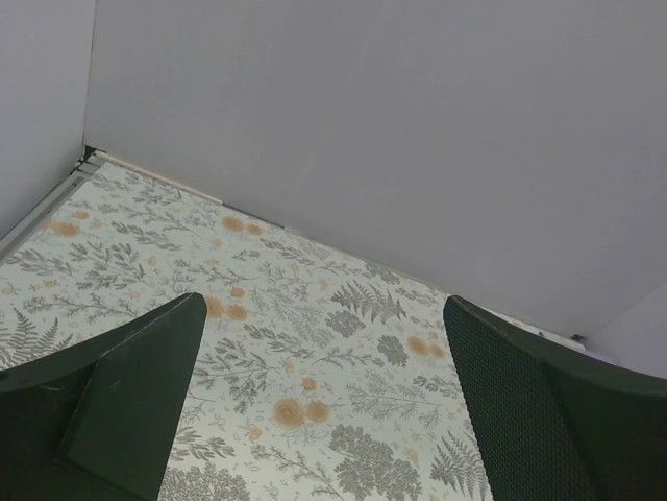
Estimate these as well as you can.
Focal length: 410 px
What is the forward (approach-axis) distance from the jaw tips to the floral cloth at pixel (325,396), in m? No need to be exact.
Projected onto the approach axis, the distance from the fingertips to the floral cloth at pixel (325,396) comes to 0.12 metres.
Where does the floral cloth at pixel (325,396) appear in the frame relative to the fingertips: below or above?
In the frame, the floral cloth at pixel (325,396) is below the fingertips.
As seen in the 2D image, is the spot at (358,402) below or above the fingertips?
In the 2D image, the spot at (358,402) is below the fingertips.
